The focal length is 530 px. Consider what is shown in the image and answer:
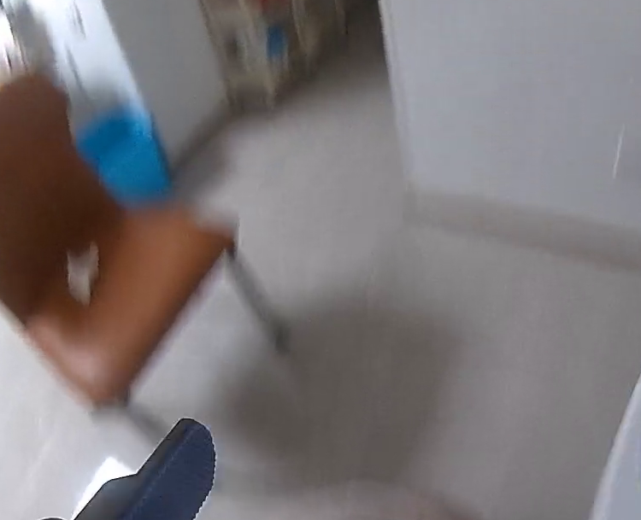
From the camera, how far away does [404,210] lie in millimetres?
1620

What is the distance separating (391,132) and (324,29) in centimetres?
91.6

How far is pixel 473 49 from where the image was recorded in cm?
111.2

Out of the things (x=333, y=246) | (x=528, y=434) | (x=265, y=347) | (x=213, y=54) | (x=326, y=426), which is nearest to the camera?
(x=528, y=434)

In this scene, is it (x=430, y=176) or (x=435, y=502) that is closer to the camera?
(x=435, y=502)

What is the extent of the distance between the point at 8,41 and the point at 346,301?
5.865 ft

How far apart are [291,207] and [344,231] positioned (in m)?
0.240

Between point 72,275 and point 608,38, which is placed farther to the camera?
point 72,275

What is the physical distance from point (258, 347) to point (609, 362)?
90.8 centimetres

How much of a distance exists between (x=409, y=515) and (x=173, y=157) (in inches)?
73.87

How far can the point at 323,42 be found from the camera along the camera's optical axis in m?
2.488

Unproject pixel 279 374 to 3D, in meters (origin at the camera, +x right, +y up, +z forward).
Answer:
(-0.110, -0.292, 1.339)

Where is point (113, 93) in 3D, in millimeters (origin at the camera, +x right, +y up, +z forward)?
(-865, 664, 1957)

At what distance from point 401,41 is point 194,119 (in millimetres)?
1232

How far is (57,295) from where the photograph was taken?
106.4 cm

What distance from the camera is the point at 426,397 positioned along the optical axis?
3.894ft

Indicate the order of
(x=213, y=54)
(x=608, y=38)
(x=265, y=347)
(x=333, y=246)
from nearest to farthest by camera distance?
1. (x=608, y=38)
2. (x=265, y=347)
3. (x=333, y=246)
4. (x=213, y=54)

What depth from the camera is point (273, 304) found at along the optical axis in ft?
4.917

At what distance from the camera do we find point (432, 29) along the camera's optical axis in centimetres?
112.6

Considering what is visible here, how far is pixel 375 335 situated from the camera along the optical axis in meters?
1.342

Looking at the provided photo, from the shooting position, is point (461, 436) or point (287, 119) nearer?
point (461, 436)

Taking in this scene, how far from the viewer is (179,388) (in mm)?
1391

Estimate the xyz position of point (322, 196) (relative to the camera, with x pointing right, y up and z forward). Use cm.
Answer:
(0.5, 21.0, 175.4)
